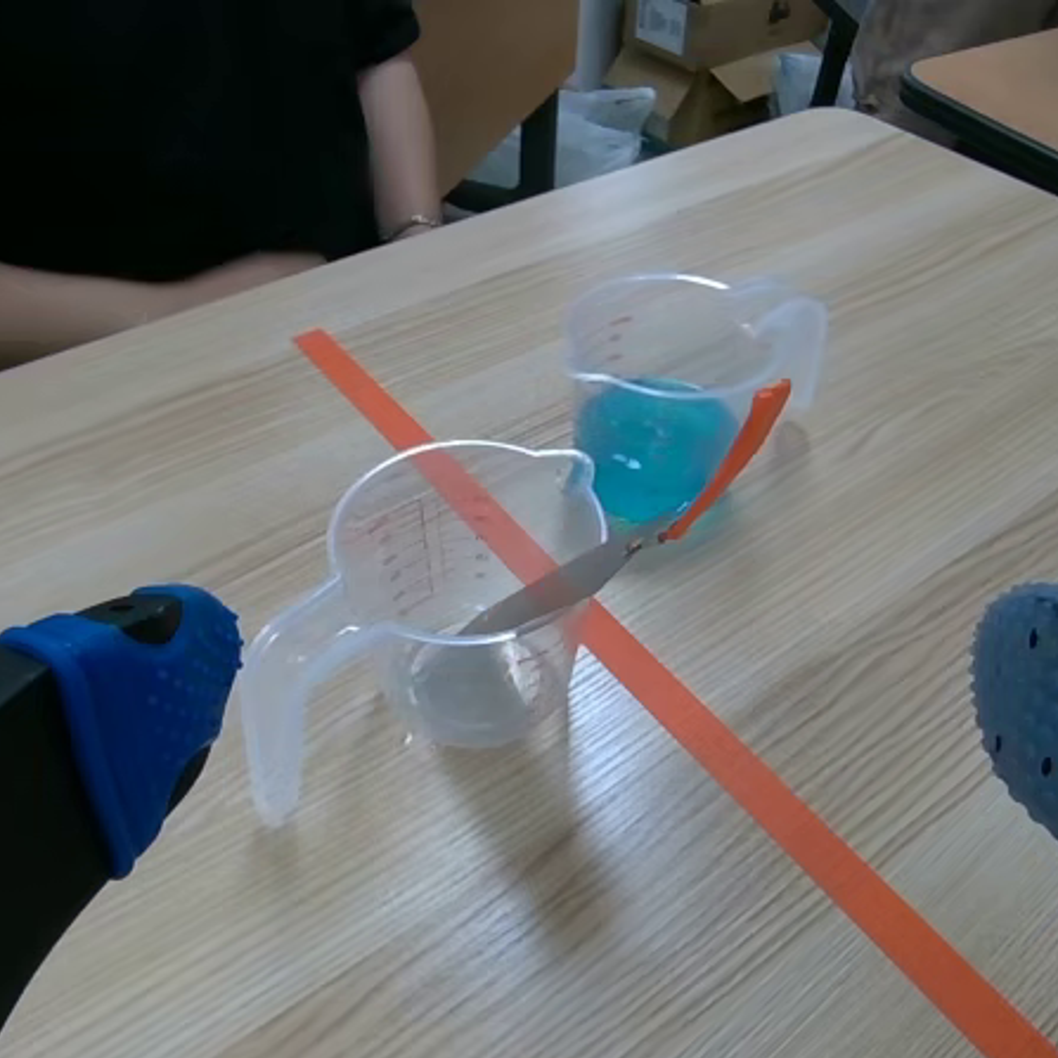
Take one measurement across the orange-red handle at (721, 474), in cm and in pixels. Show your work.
Real size ≈ 8.4 cm
Edges: (679, 538), (786, 379)
Apparent size = sqrt((786 - 679)^2 + (538 - 379)^2) = 192 px
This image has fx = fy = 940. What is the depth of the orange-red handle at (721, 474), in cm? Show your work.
Depth = focal length * real size / apparent size = 940 * 8.4 / 192 = 41.1 cm
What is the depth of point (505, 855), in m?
0.33
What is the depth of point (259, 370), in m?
0.50
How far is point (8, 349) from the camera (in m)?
0.67
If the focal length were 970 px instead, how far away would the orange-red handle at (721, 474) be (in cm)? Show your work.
Depth = focal length * real size / apparent size = 970 * 8.4 / 192 = 42.4 cm
